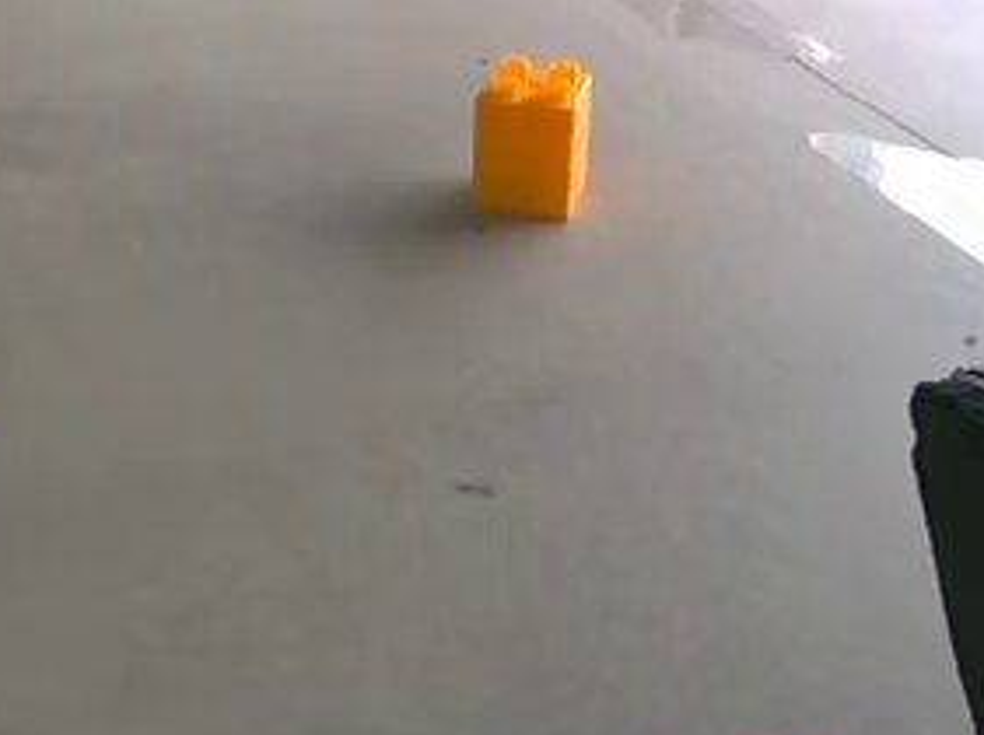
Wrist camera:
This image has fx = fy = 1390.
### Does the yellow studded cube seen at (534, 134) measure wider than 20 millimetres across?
yes

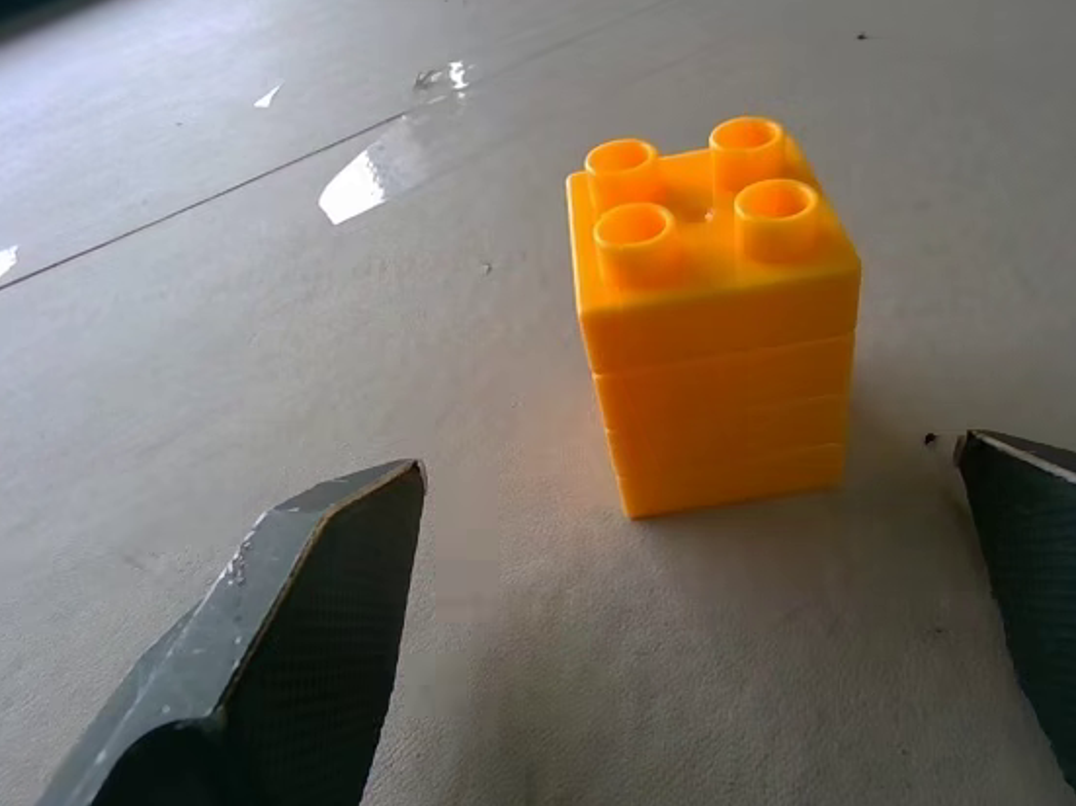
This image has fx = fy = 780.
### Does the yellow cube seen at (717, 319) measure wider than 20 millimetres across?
yes

